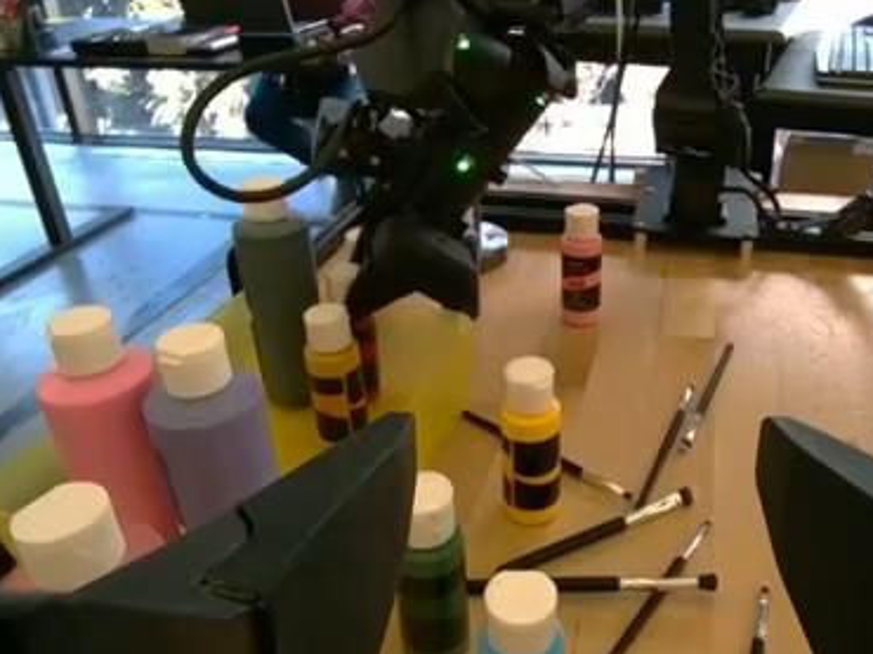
Prompt: If the grey bottle near [274, 244] is dragged toward the silver ferrule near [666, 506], which side of the grey bottle near [274, 244] leads, right or left?
Options: left | right
Response: right

Prompt: Turn the image upside down: which of the grey bottle near [274, 244] or the silver ferrule would now appear higher?
Options: the silver ferrule | the grey bottle
Response: the silver ferrule

Prompt: Annotating this image, I draw a line starting at the grey bottle near [274, 244] and ending at the gripper. Does it head left or right?
Options: left | right
Response: right

Prompt: If the silver ferrule were pushed to the left in the image, would it end up nearer the photo's centre?
Options: no | yes
Response: yes

